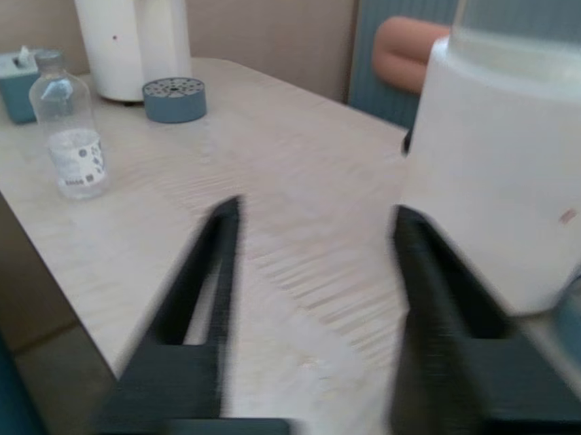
Give me the range from the camera to the point at column 100, row 219.
=> approx. 60.9 cm
Report the depth value at the point at column 310, row 338.
=> approx. 43.5 cm
Depth of the point at column 58, row 20 minus depth of the point at column 490, row 20?
=> approx. 63.3 cm
From where this photo was taken, how far away is the point at column 28, row 41?
=> approx. 99.6 cm
How far into the scene is the point at column 11, row 24, counting from the camera?
=> approx. 96.3 cm
So how far is the point at column 100, row 219 from the point at column 310, row 338?
=> approx. 35.4 cm
Distance of the point at column 252, row 153 from the lens?
=> approx. 77.2 cm
